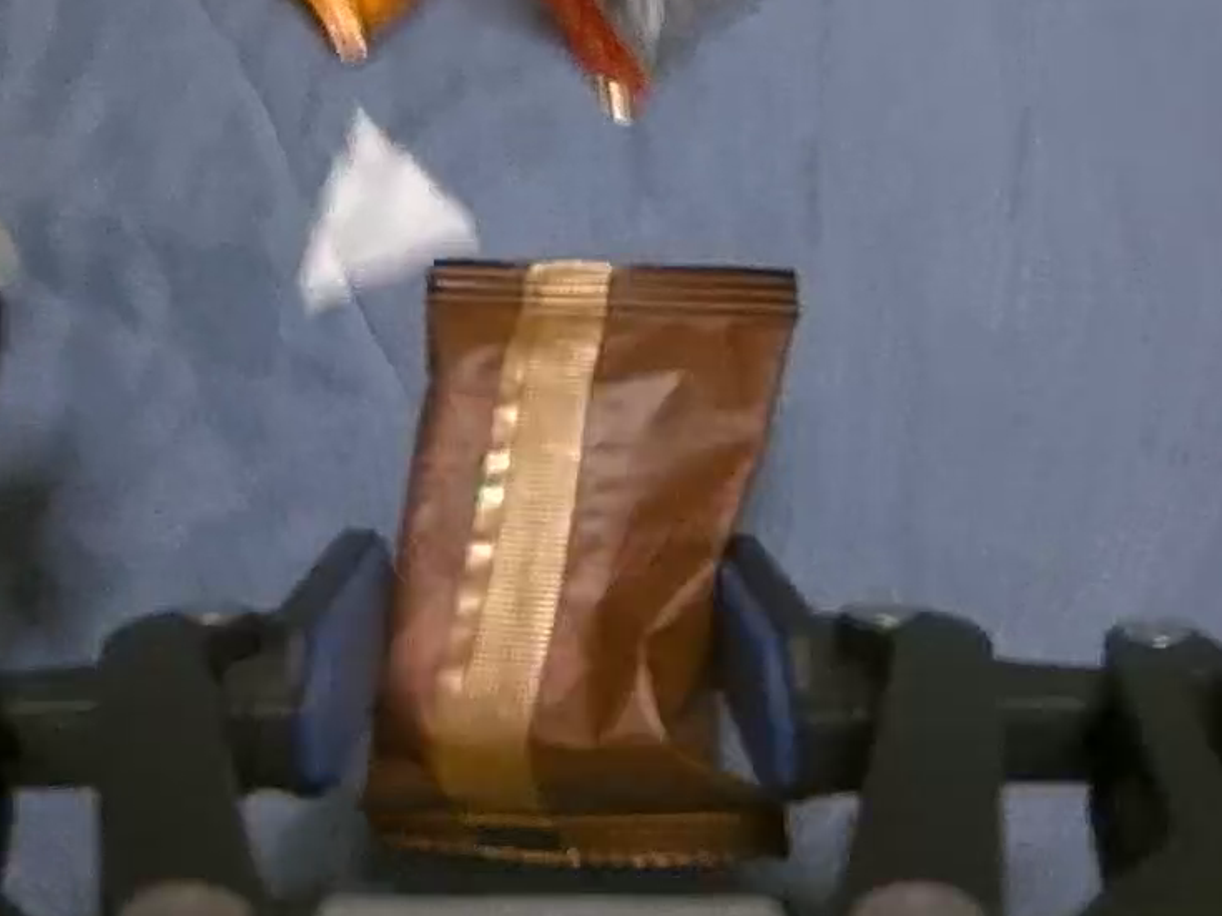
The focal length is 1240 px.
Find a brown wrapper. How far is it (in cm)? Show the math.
Location: (596, 406)
Edge pixels: (573, 864), (589, 264)
Size in pixels = √((589 - 573)² + (864 - 264)²) = 600 px
Actual size ≈ 6.6 cm
Depth = focal length × actual size / size in pixels = 1240 × 6.6 / 600 = 13.6 cm
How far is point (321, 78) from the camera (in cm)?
26.1
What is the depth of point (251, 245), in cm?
24.3
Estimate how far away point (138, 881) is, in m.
0.060
